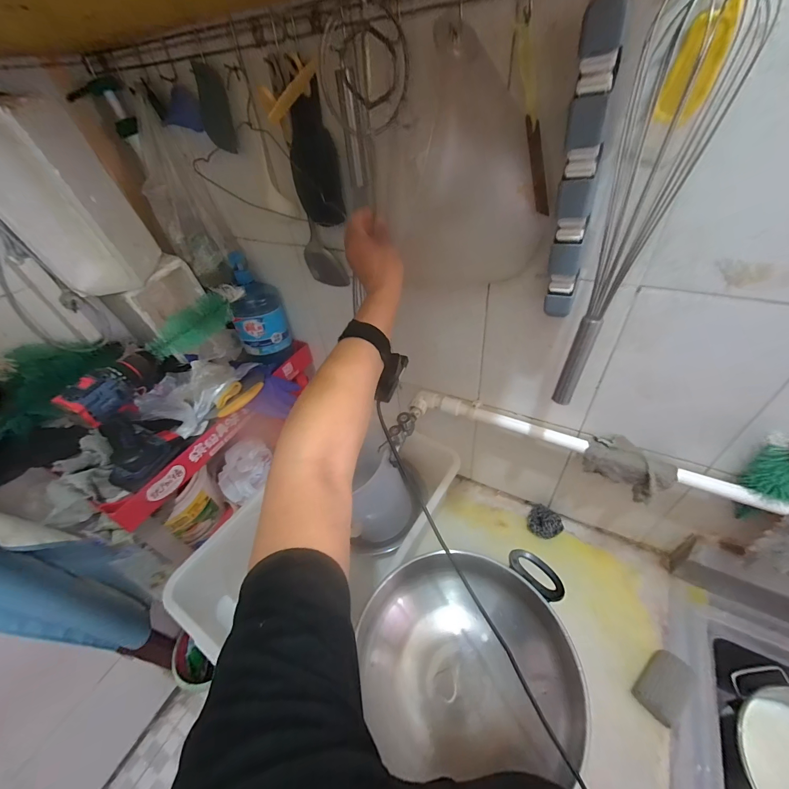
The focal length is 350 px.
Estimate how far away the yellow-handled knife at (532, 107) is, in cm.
38.8
